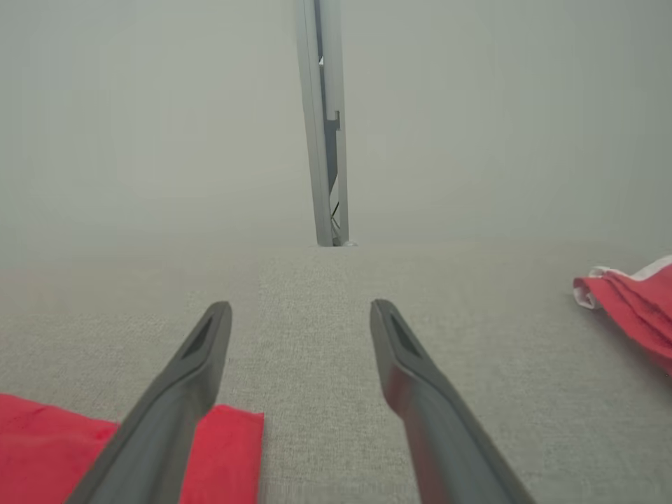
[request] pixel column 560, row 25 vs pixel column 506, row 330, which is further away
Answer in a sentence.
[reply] In terms of distance to the camera, between pixel column 560, row 25 and pixel column 506, row 330 the larger belongs to pixel column 560, row 25.
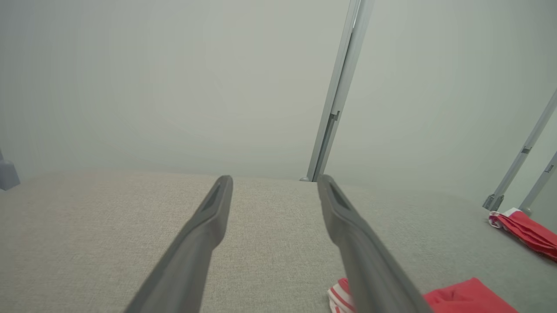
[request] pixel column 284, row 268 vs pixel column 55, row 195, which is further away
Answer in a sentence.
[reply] In terms of distance to the camera, between pixel column 284, row 268 and pixel column 55, row 195 the larger belongs to pixel column 55, row 195.
